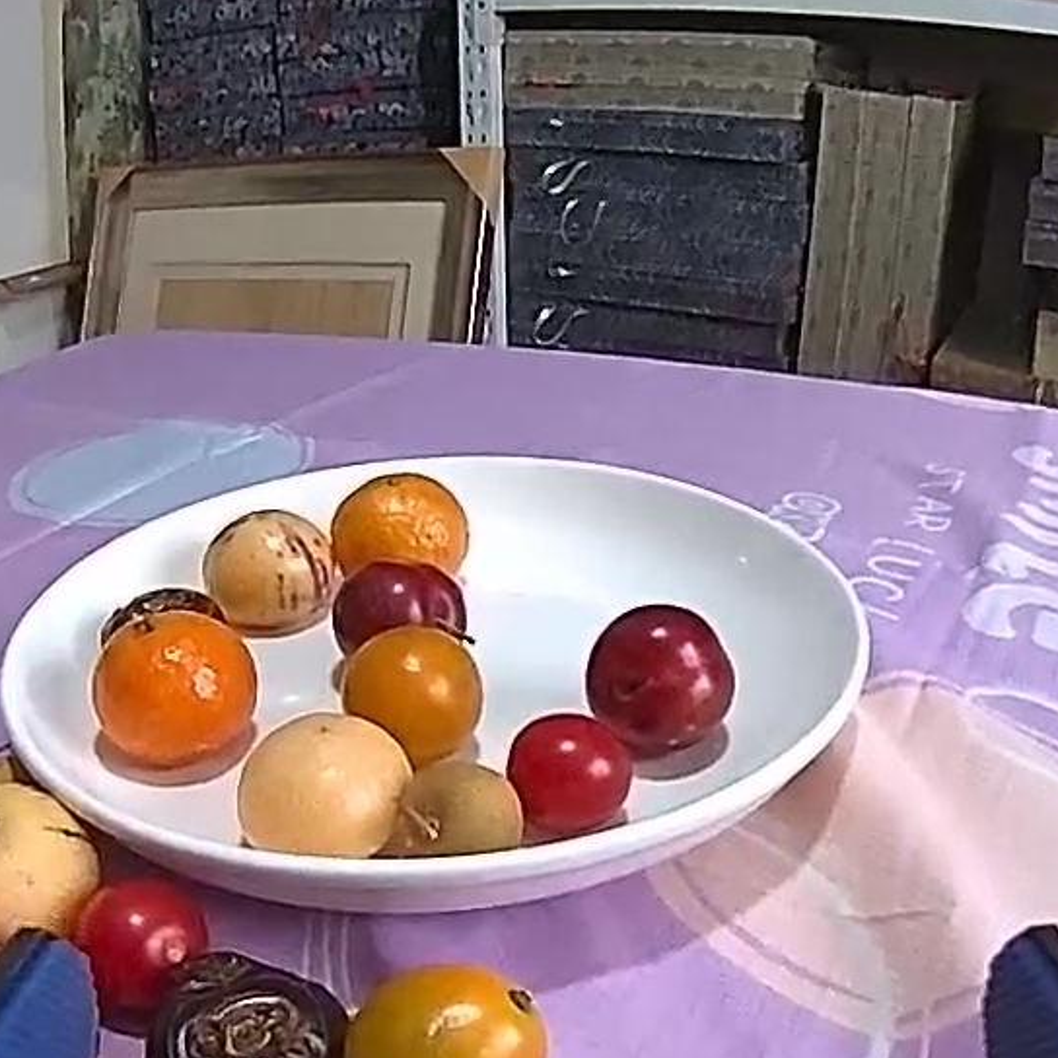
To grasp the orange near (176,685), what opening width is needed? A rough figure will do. About 5 centimeters.
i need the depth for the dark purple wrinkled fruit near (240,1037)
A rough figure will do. About 22 centimeters.
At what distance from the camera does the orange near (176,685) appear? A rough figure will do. About 31 centimeters.
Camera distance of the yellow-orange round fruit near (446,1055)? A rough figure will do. About 21 centimeters.
